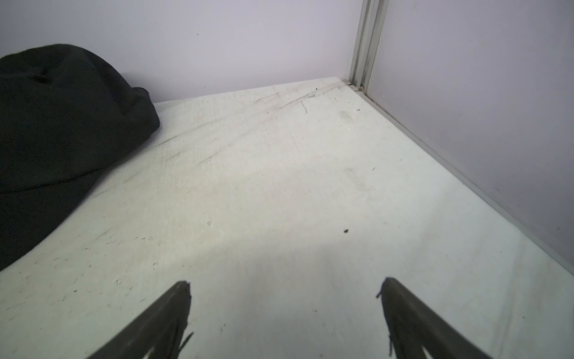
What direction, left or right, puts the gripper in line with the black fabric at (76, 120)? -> left
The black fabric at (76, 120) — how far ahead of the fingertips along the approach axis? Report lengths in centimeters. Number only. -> 13.7
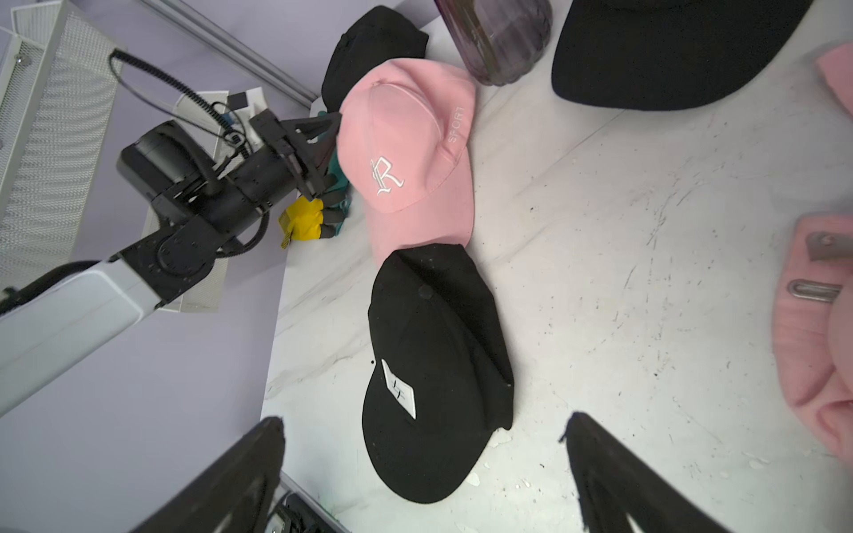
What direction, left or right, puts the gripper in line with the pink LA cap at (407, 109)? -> left
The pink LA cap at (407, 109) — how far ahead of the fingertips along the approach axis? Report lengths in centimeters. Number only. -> 35.4
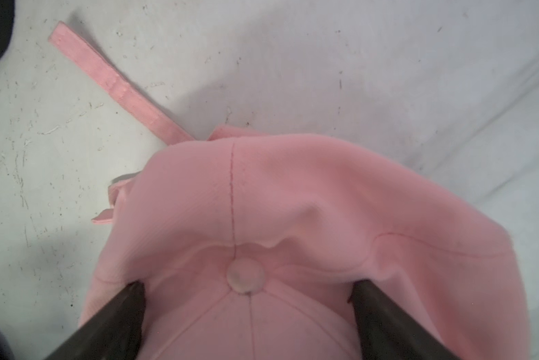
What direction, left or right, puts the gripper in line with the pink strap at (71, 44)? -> left
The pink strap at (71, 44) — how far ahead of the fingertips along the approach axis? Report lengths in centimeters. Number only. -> 12.7
